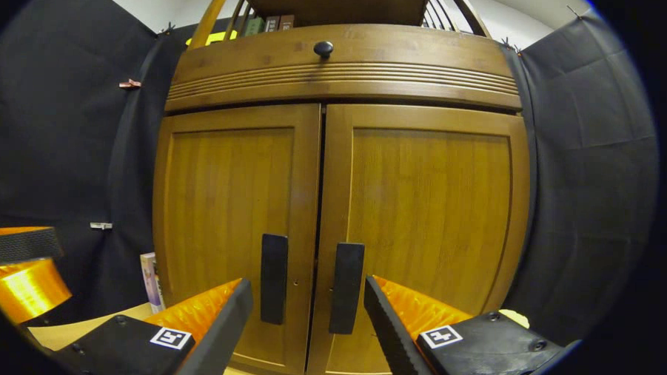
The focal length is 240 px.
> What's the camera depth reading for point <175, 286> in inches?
11.9
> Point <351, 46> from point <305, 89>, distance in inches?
4.1
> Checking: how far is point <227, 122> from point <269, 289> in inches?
10.1
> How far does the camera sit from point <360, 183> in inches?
10.8
